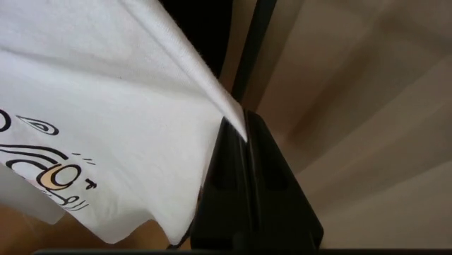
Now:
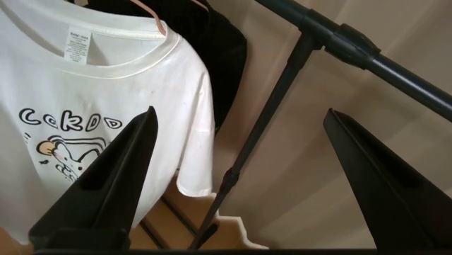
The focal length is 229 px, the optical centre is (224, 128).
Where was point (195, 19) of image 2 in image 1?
out of view
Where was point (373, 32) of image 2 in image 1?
out of view
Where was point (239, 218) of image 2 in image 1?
hidden
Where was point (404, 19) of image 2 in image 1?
out of view
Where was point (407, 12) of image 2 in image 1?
out of view
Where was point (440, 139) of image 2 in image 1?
out of view
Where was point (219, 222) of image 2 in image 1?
hidden
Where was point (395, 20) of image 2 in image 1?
out of view
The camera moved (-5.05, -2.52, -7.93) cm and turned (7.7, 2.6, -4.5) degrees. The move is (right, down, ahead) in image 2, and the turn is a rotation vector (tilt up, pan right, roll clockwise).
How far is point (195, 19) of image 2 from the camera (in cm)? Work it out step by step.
In image 1: out of view, so can't triangulate
Depth ≈ 46.9 cm
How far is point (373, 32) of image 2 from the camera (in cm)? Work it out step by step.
In image 1: out of view, so can't triangulate
Depth ≈ 43.4 cm
